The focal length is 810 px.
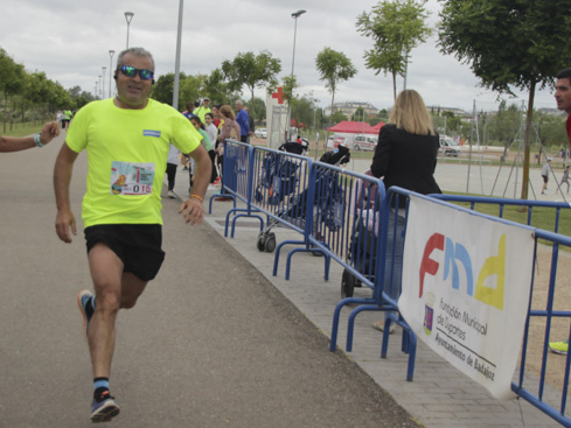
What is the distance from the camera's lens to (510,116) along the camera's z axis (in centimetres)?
4370

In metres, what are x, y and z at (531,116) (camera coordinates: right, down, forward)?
(5.31, -2.13, 17.67)

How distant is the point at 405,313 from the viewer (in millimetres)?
5134

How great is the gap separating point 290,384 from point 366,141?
5260 centimetres

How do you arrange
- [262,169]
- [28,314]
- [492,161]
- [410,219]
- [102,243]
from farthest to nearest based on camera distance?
[492,161], [262,169], [28,314], [410,219], [102,243]

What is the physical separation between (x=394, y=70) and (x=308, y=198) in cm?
2483

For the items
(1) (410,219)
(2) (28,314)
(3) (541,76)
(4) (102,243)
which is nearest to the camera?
(4) (102,243)

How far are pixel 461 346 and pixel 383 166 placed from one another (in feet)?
7.70

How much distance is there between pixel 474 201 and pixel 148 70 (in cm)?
265

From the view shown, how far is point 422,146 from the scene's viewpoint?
20.6 feet

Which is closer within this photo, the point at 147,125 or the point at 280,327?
the point at 147,125

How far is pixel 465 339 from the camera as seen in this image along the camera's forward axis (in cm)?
422

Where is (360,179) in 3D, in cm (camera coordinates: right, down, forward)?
(60, -28, 657)

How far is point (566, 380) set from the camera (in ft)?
13.1

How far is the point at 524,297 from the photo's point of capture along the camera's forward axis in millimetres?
3714

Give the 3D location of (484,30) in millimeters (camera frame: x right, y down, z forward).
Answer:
(4129, -3823, 16951)

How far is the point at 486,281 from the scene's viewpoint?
4022 millimetres

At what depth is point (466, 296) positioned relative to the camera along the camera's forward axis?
4.23 m

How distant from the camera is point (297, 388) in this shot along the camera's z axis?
4990mm

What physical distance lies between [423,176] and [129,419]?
305cm

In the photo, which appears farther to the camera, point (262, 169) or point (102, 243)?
point (262, 169)

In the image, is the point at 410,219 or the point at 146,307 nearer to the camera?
the point at 410,219

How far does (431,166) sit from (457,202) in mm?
513
